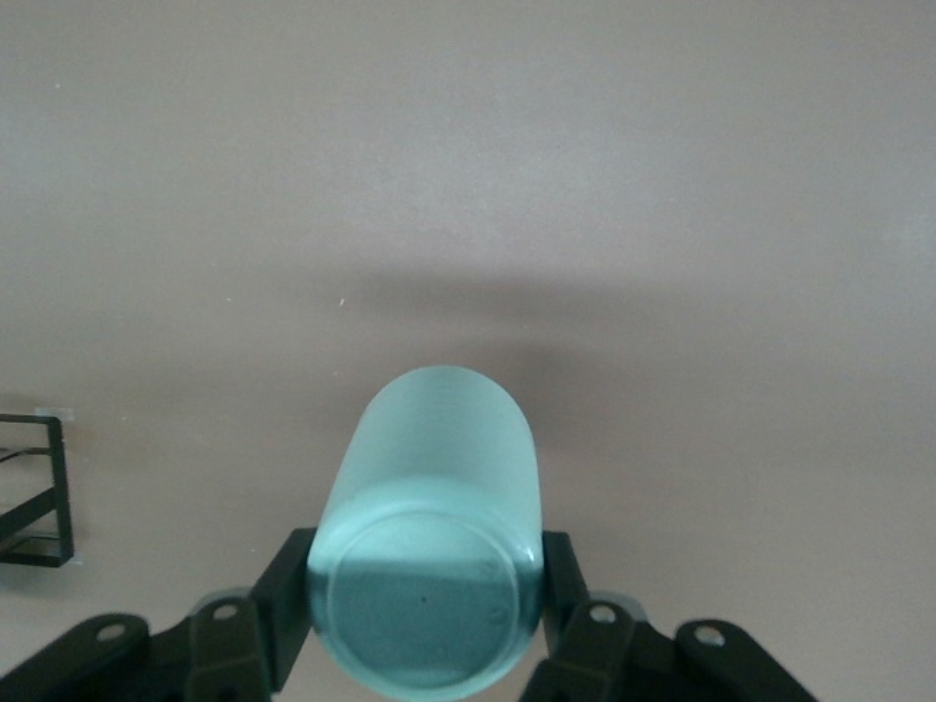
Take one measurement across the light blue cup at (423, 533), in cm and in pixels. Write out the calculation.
Real size ≈ 5.2 cm
Edges: (318, 533), (540, 533)
Apparent size = 540 - 318 = 222 px
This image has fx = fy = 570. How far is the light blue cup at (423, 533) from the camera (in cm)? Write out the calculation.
Depth = focal length * real size / apparent size = 570 * 5.2 / 222 = 13.4 cm
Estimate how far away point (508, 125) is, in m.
0.40
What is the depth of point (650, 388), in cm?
44.2
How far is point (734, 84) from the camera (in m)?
0.39
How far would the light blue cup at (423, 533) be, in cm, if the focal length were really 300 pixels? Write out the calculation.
Depth = focal length * real size / apparent size = 300 * 5.2 / 222 = 7.0 cm
